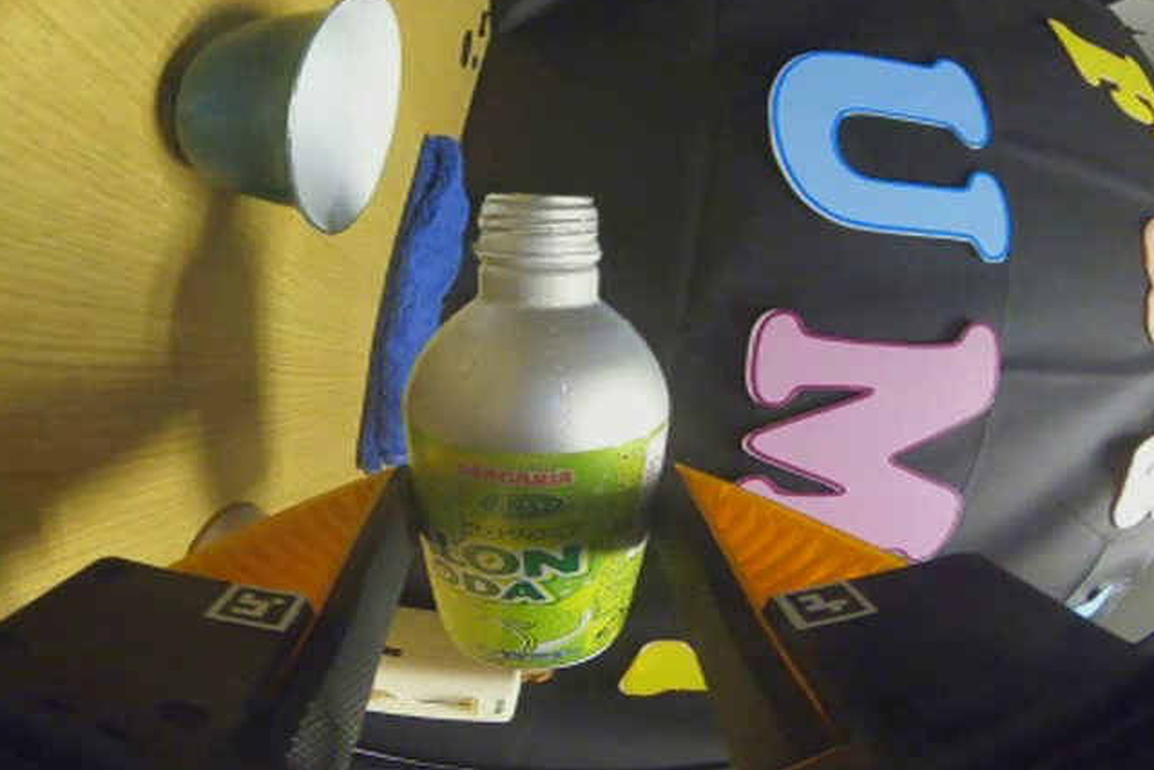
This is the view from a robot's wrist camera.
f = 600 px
[request] Hey, how wide's the green-labelled silver bottle? Reply in plain English.
[reply] 0.056 metres wide.
[request] how far away is the green-labelled silver bottle from the camera in this shot
Reply in plain English.
[reply] About 0.113 metres from the camera.
